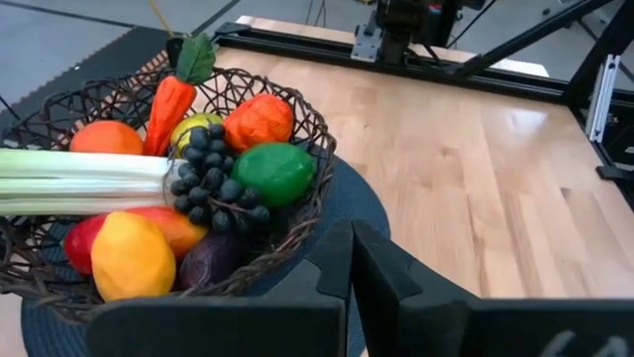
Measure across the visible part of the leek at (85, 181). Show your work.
True span ~ 5.4 cm
Edges: (85, 153), (85, 214)
Apparent span = 214 - 153 = 61 px
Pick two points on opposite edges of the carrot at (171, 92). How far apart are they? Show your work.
True span ~ 4.2 cm
Edges: (158, 85), (191, 103)
Apparent span = sqrt((191 - 158)**2 + (103 - 85)**2) = 38 px
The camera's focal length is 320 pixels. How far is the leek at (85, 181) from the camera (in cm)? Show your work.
Distance from the camera = focal length * true span / apparent span = 320 * 5.4 / 61 = 28.3 cm
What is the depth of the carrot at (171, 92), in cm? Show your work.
Distance from the camera = focal length * true span / apparent span = 320 * 4.2 / 38 = 35.4 cm
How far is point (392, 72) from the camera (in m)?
0.656
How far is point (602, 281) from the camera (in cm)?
36.1
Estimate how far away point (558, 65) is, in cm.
279.3
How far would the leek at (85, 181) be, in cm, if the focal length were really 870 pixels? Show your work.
Distance from the camera = focal length * true span / apparent span = 870 * 5.4 / 61 = 77.0 cm
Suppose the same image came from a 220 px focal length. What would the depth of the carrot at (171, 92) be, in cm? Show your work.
Distance from the camera = focal length * true span / apparent span = 220 * 4.2 / 38 = 24.3 cm
